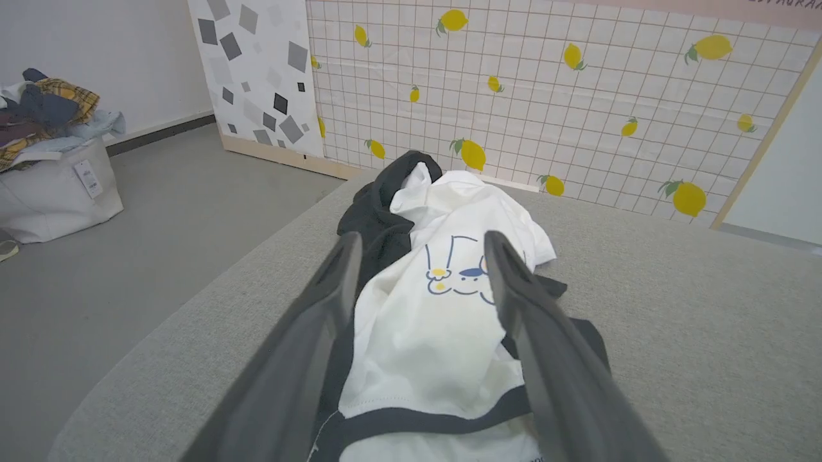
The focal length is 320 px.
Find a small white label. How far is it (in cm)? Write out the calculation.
Pixel: (84, 169)
Endpoints: (79, 162), (98, 194)
Span in the image = sqrt((98 - 79)^2 + (194 - 162)^2) = 37 px
Actual span: about 10.9 cm
Depth = focal length * actual span / span in the image = 320 * 10.9 / 37 = 94.3 cm
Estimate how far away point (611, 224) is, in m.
0.402
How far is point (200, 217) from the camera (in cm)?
107.8
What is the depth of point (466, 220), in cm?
27.1
